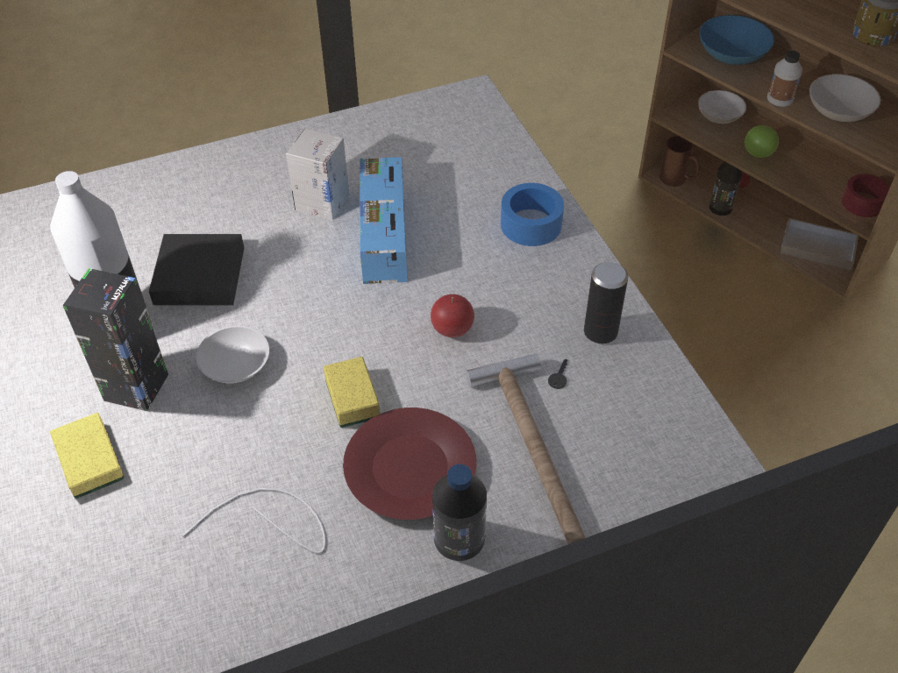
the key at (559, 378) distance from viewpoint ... 156 centimeters
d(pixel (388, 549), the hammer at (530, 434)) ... 26 centimeters
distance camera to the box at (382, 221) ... 168 centimeters
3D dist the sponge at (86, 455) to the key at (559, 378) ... 68 centimeters
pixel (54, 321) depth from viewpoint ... 164 centimeters
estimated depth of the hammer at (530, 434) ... 147 centimeters
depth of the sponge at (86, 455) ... 144 centimeters
